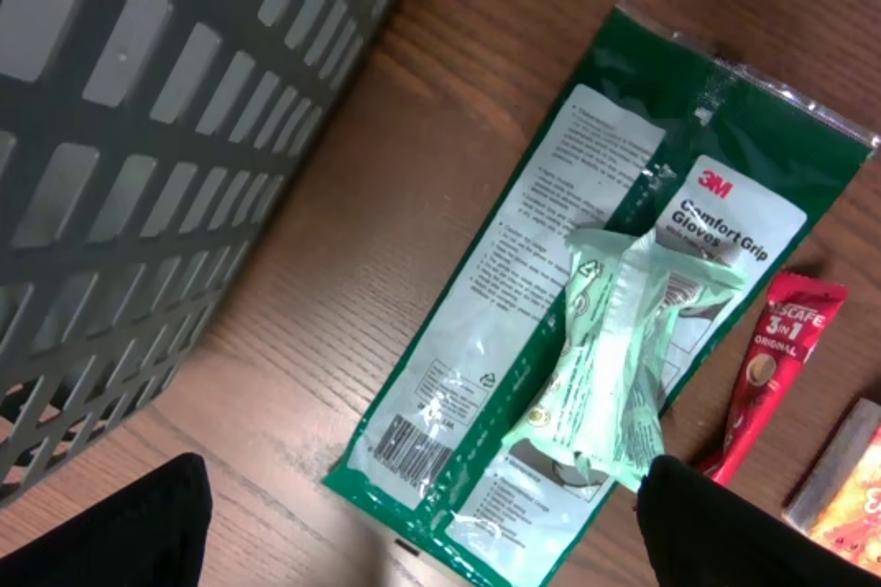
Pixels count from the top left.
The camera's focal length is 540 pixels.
Query: Assuming the fingertips can cover 5.6 inches in a straight line, is the slim red sachet close enough for them to reach? True or false?
Result: False.
Query: Against the slatted grey basket seen at (107, 120), is the green packet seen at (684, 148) nearer to or farther from the camera? Reply closer or farther.
Result: Farther.
Query: Vertical direction only, in the image: which way is the slim red sachet from the green packet, up or down?
Result: Down.
Query: Look at the slim red sachet: is the pale green pouch to its left or its right in the photo?
Result: Left.
Query: State whether the green packet appears to the left or right of the gripper in the photo.
Result: Right.
Query: Look at the slatted grey basket seen at (107, 120): is the green packet to its left or its right in the photo?
Result: Right.
Query: To get the pale green pouch onto the slim red sachet, is the required image direction down or up?
Result: Up.
Query: Regarding the picture, is the slim red sachet down or up from the slatted grey basket seen at (107, 120)?
Result: Down.
